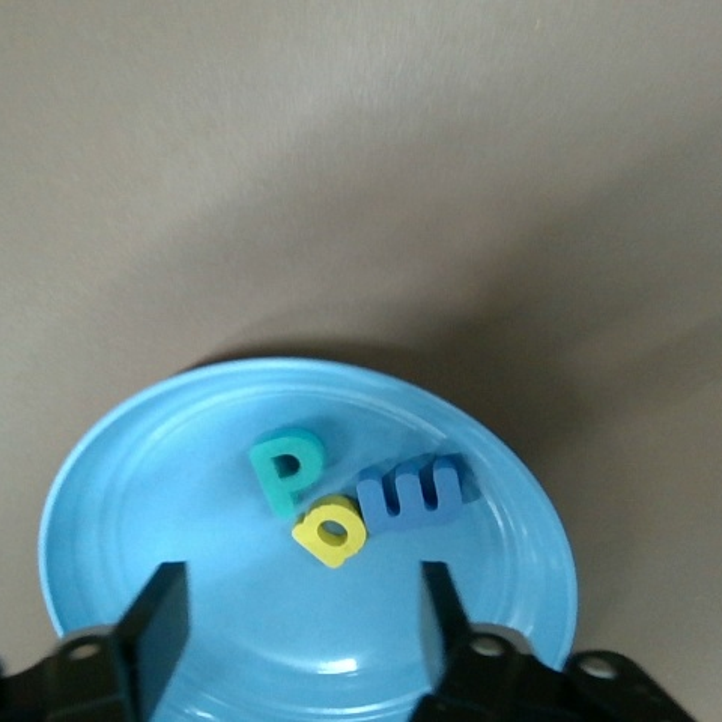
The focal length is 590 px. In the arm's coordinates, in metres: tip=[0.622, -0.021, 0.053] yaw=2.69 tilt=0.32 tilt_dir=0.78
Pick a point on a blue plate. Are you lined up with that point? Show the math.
Blue plate: pixel (154, 495)
Spot straight below the gripper: (327, 482)
Offset right in the picture ≈ -0.067 m
Offset up in the picture ≈ -0.009 m
Picture right, in the arm's axes = (cos(yaw), sin(yaw)) = (cos(2.69), sin(2.69)) = (-0.900, 0.436)
Picture up, in the arm's axes = (-sin(yaw), cos(yaw)) = (-0.436, -0.900)
Move = offset right × picture right + offset up × picture up = -0.067 × (-0.900, 0.436) + (-0.009) × (-0.436, -0.900) = (0.064, -0.021) m
New position = tip + move = (0.622, -0.021) + (0.064, -0.021) = (0.686, -0.042) m
Length of the move = √(0.064² + (-0.021)²) = 0.067 m
Lined up (within 0.02 m)? 0.067 ≥ 0.02, so no
